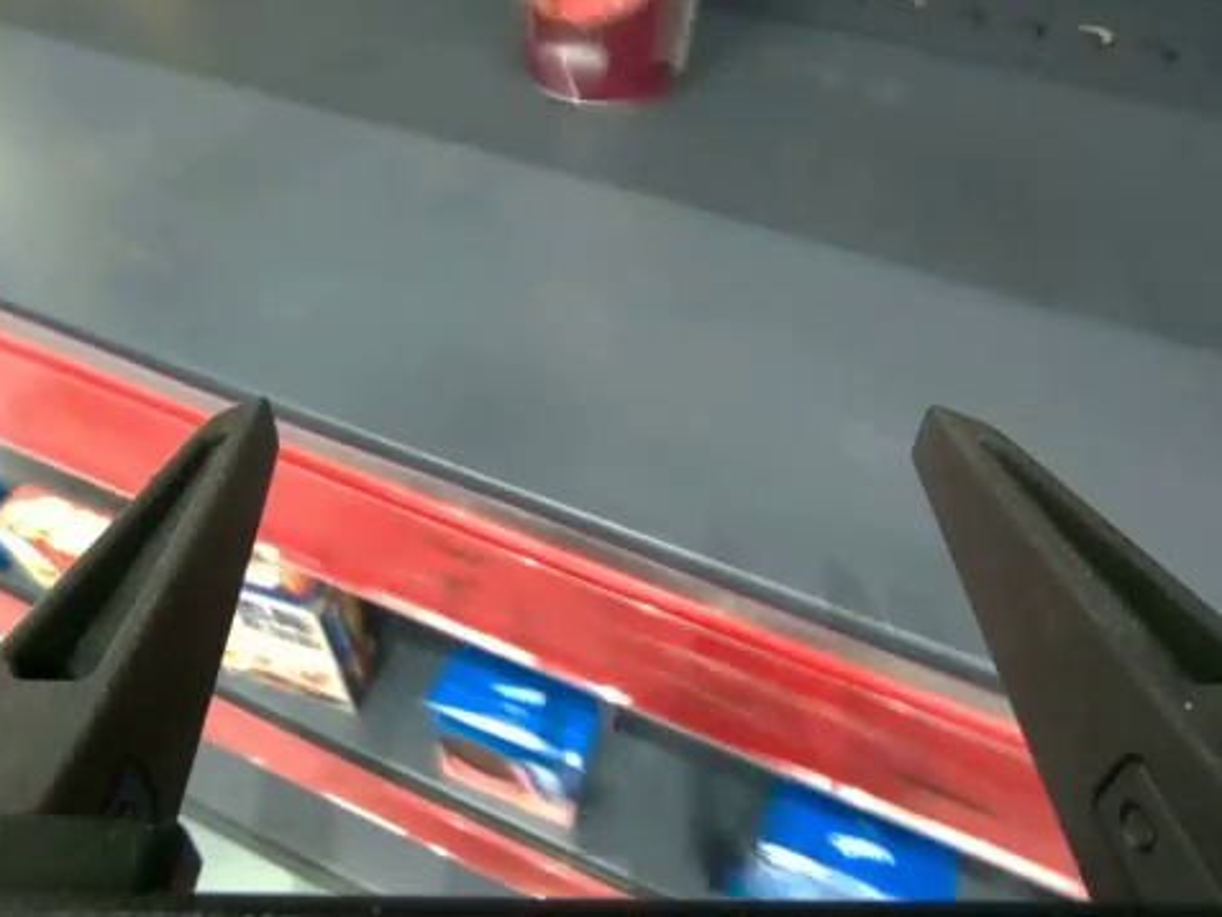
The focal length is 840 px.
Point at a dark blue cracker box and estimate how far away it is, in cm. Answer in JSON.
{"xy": [513, 721], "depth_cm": 46.1}
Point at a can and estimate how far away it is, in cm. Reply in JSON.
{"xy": [605, 37], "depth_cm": 34.0}
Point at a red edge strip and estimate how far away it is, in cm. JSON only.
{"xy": [242, 733], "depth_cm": 63.5}
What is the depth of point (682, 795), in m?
0.59
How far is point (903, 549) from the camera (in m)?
0.25
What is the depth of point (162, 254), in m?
0.31
